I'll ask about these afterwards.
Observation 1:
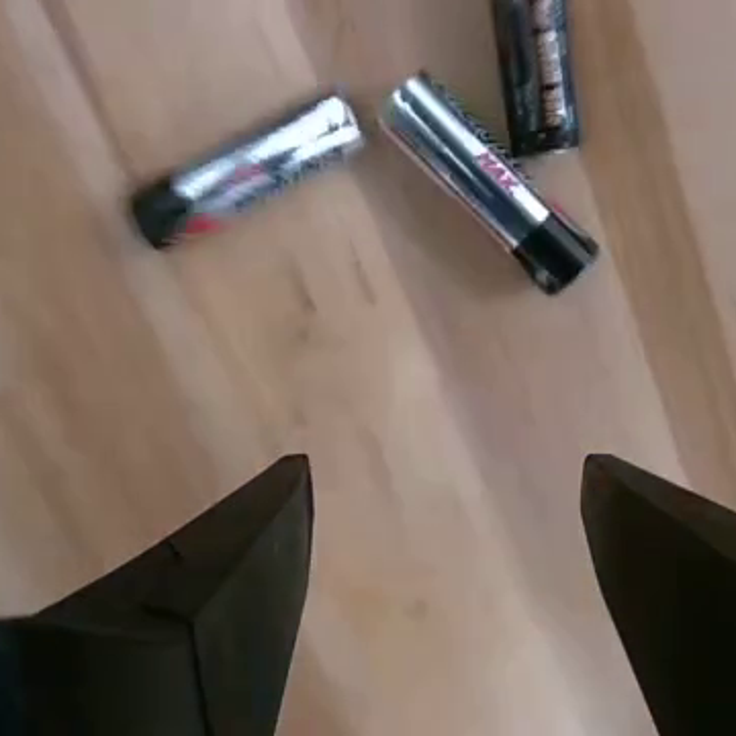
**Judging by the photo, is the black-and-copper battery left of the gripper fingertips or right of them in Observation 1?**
right

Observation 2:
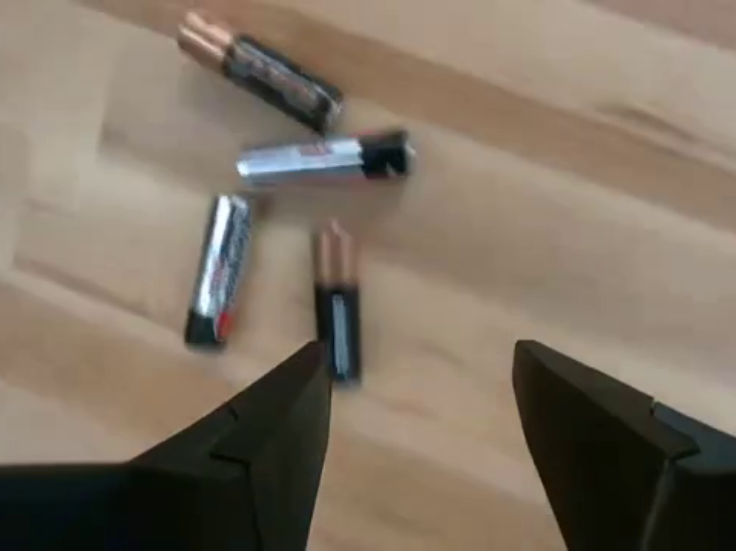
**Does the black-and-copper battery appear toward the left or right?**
left

